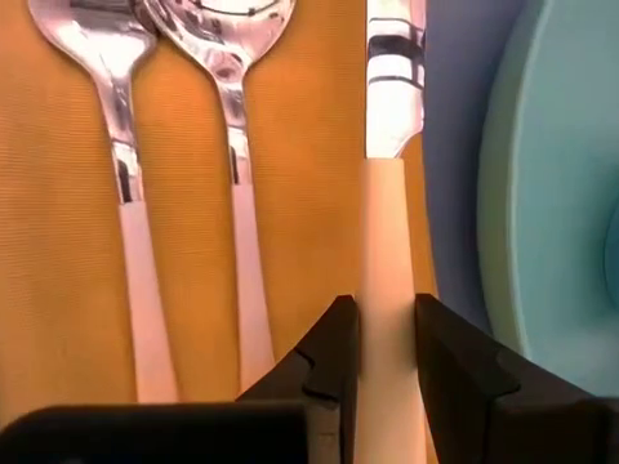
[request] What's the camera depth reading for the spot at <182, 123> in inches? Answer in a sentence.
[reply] The spot at <182, 123> sits about 4 in away.
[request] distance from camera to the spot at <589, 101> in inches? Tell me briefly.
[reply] Roughly 7 in from the viewpoint.
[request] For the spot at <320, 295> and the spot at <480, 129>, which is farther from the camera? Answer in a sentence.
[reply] The spot at <480, 129> is deeper.
